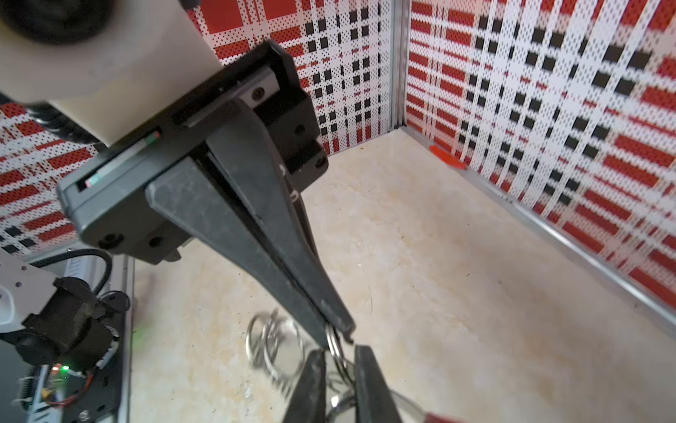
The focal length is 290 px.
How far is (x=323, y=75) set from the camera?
0.70m

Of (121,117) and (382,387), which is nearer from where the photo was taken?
(382,387)

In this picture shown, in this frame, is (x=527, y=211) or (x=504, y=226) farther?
(x=527, y=211)

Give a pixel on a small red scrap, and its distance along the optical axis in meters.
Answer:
(447, 157), 0.728 meters

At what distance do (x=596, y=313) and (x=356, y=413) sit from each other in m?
0.53

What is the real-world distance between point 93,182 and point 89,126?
1.8 cm

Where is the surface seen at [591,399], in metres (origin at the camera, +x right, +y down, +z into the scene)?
(0.313, 0.217, 0.357)

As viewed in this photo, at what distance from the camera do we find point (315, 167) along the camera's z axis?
162 mm

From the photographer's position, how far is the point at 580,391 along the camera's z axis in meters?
0.36

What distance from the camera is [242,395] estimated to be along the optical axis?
40.3cm

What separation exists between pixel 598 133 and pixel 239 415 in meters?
0.65

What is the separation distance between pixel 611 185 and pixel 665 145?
0.294 feet

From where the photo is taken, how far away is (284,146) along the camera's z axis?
0.473 ft

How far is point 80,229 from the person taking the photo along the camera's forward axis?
0.10 m

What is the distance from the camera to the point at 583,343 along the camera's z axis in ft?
1.31

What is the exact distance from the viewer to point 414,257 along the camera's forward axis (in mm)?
524

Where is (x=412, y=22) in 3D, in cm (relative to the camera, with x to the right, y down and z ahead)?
(18.0, -42.6, 68.7)
